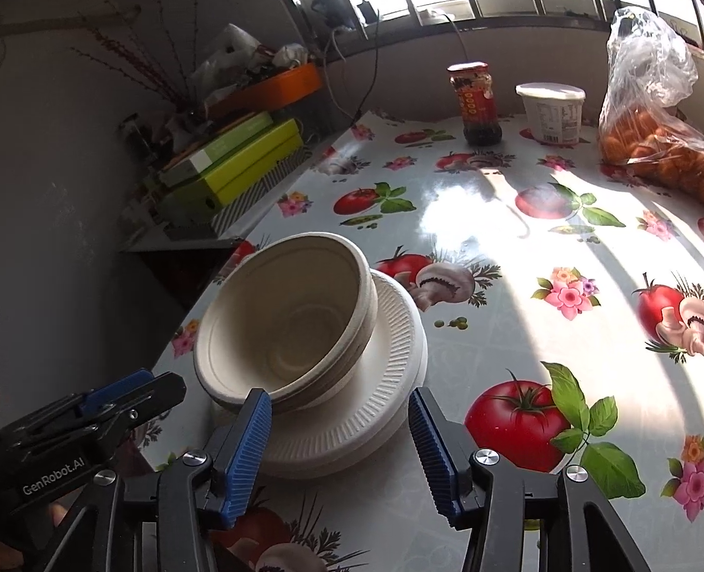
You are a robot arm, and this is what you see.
Q: From the camera, how far is the point at x=91, y=422, in centimeters?
A: 9.7 centimetres
Q: Give me the depth of the point at x=238, y=290. I need it in centimeters.
A: 23.8 centimetres
Q: Tell me the distance from the viewpoint to the point at x=513, y=220. I need it in centimeters.
A: 29.7 centimetres
Q: I want the one farther from the camera, the point at x=330, y=543 or the point at x=74, y=259.
A: The point at x=74, y=259
Q: Estimate the real-world distance between the point at x=400, y=153 and the point at x=238, y=290. I need it in centimeters.
A: 41.5 centimetres
